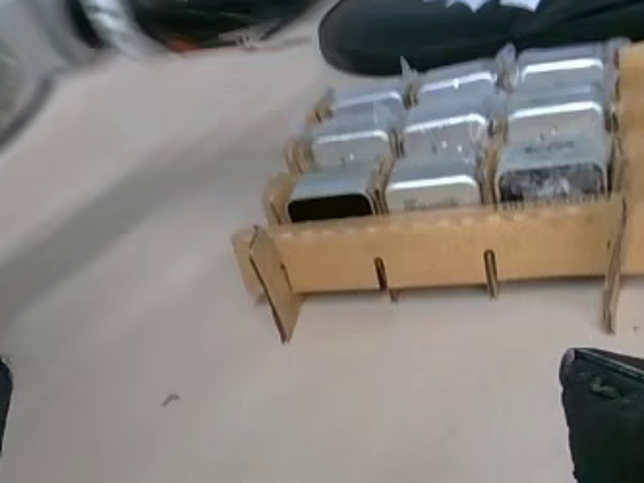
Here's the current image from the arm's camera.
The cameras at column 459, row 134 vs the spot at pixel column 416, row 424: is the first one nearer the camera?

Nope

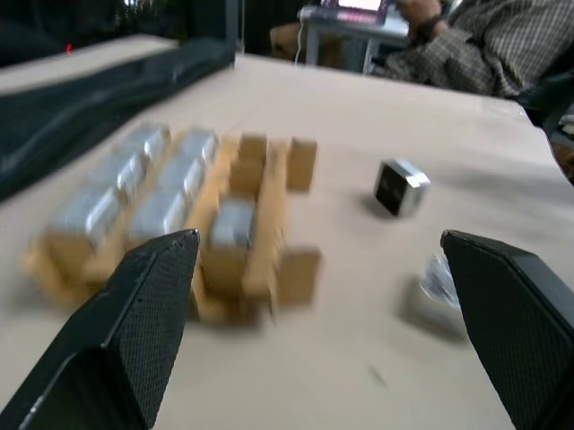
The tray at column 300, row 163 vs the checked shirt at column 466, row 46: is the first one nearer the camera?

Yep

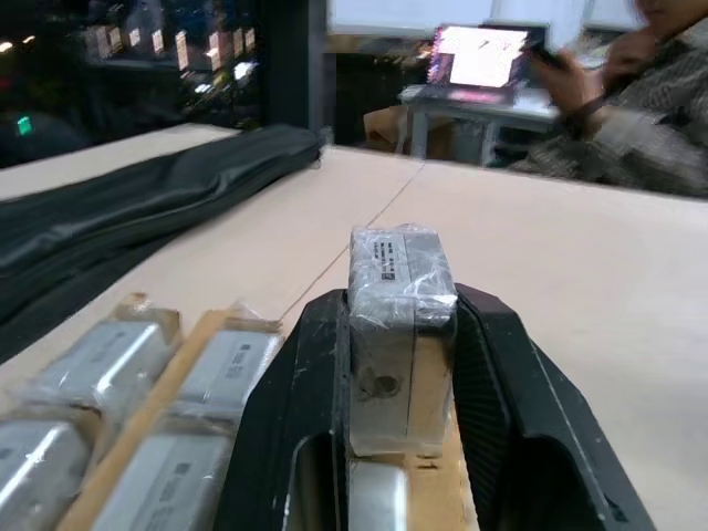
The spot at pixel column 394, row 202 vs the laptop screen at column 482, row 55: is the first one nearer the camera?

Yep

